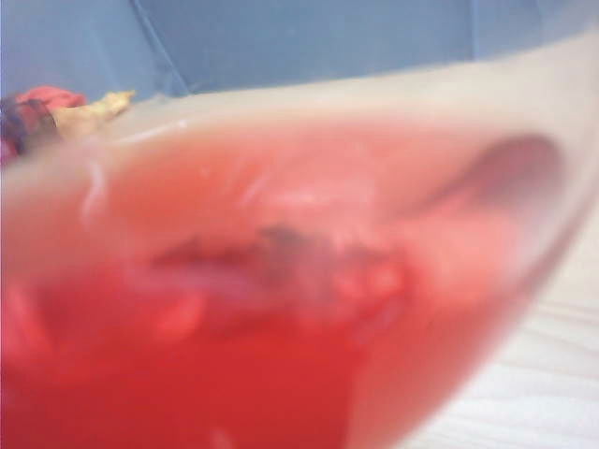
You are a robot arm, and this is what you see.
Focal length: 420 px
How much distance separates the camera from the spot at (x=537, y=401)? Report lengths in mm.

198 millimeters

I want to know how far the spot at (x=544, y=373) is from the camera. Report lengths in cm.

20.8 centimeters

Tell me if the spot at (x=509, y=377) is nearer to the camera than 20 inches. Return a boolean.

True

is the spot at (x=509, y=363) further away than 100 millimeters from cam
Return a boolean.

True

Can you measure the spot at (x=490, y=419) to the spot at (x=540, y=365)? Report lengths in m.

0.039 meters

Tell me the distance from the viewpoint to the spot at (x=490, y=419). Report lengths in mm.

198 millimeters

